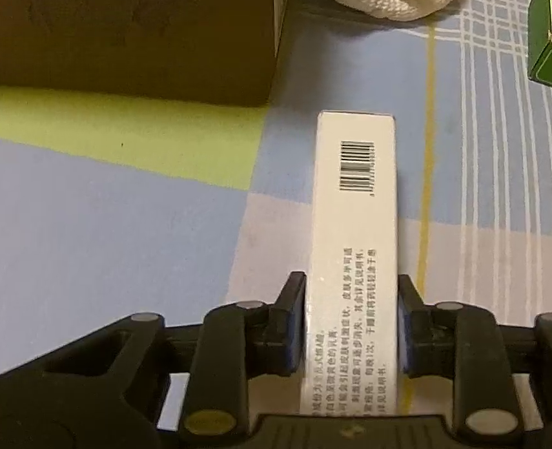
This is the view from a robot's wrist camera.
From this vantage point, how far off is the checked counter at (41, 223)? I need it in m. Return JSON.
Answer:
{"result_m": 0.190}
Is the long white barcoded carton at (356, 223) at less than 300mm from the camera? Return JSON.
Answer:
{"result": true}
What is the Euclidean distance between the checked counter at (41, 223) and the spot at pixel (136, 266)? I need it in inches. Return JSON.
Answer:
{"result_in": 1.9}
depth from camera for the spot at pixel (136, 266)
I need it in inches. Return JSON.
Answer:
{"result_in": 7.2}
